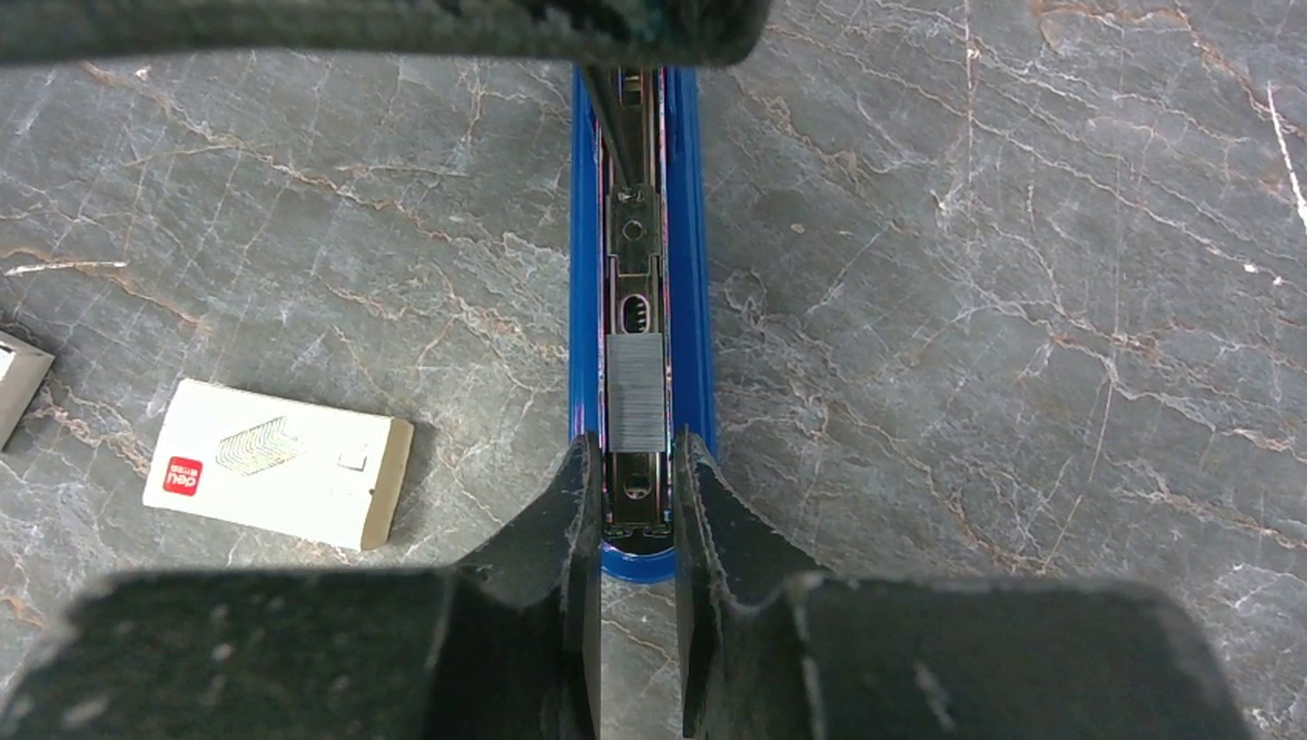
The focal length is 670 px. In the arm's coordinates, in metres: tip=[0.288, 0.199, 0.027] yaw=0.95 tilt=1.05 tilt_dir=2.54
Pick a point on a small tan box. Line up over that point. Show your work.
Small tan box: at (284, 466)
Going straight down, the gripper lands at: (643, 447)
Gap right in the picture: about -0.085 m
Gap up in the picture: about -0.004 m
Picture right, in the arm's axes = (cos(yaw), sin(yaw)) = (cos(0.95), sin(0.95)) = (0.582, 0.813)
Picture up, in the arm's axes = (-sin(yaw), cos(yaw)) = (-0.813, 0.582)
Move = gap right * picture right + gap up * picture up = -0.085 * (0.582, 0.813) + (-0.004) * (-0.813, 0.582) = (-0.046, -0.071) m
New position = tip + move = (0.288, 0.199) + (-0.046, -0.071) = (0.242, 0.128) m
Length of the move = sqrt((-0.046)^2 + (-0.071)^2) = 0.085 m
Lined up already (within 0.02 m)? 0.085 >= 0.02, so no
